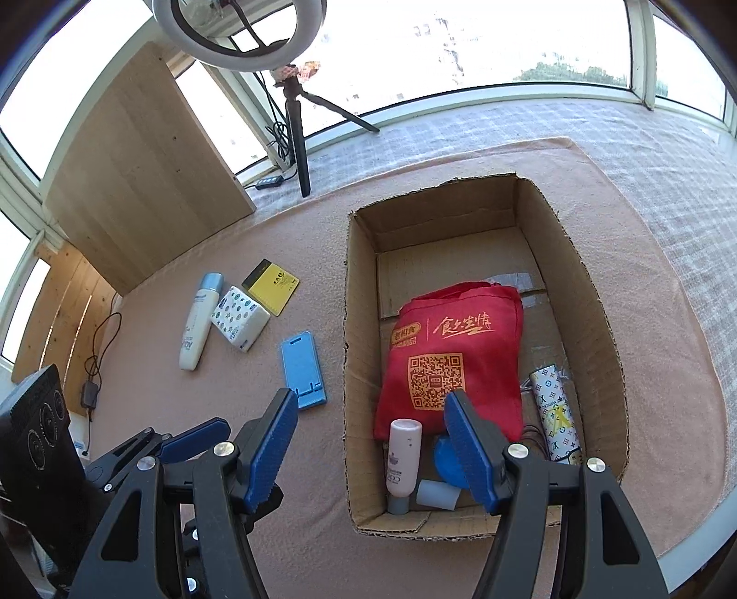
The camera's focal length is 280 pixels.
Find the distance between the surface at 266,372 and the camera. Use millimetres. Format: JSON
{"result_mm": 282}
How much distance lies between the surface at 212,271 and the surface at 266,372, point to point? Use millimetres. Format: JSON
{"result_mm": 243}
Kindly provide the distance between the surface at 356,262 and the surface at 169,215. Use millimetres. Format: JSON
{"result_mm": 458}
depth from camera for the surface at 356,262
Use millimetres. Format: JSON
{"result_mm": 234}
